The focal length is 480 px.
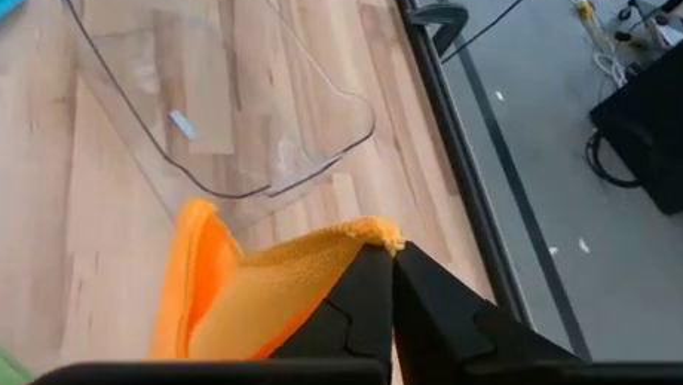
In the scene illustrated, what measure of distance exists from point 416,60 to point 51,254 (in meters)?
0.47

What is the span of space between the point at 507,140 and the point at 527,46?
704mm

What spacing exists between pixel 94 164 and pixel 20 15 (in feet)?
0.55

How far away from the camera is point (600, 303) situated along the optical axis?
174.3 centimetres

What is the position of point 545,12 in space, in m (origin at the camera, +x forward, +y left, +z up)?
(2.623, -1.140, 1.001)

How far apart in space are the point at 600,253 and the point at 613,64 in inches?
52.40

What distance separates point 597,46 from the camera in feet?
8.73

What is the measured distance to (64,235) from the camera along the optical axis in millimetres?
368

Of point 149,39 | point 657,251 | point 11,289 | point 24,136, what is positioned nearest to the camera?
point 11,289

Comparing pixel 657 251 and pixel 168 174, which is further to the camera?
pixel 657 251

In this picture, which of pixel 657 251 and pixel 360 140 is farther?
pixel 657 251

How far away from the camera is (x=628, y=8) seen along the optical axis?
2.95 meters

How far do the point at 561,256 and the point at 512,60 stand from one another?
1.00 meters

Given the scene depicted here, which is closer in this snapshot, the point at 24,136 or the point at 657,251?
the point at 24,136

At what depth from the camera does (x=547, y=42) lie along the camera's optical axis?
97.70 inches

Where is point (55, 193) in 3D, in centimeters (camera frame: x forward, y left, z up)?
(37.9, 22.2, -0.1)

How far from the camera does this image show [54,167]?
38.8 cm

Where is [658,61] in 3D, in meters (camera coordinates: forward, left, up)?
(1.959, -1.329, 0.547)

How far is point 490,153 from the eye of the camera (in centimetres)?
189.5

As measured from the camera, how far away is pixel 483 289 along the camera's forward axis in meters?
0.50

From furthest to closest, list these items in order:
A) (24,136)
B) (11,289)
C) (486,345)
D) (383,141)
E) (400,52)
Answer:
(400,52) > (383,141) > (24,136) > (11,289) > (486,345)

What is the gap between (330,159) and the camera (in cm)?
49.8

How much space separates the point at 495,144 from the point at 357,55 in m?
1.48
